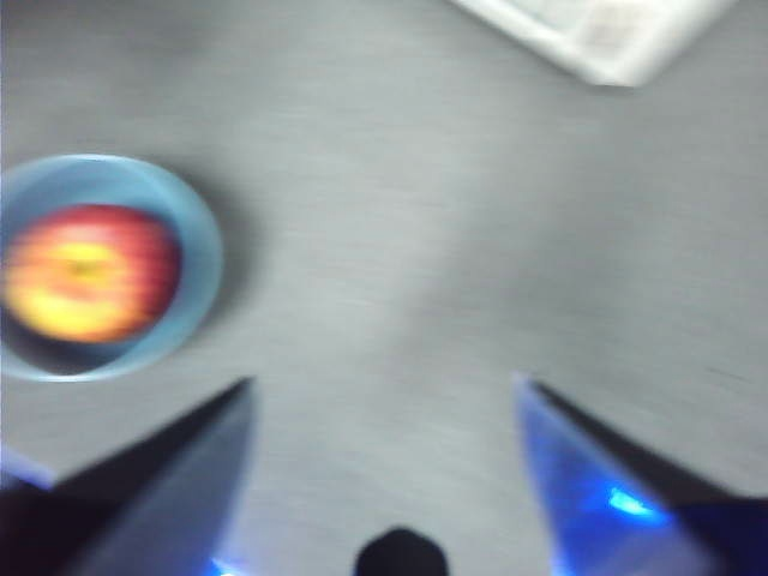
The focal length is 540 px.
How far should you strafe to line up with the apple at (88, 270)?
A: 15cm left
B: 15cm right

A

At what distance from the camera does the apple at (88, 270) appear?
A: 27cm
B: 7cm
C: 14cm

A

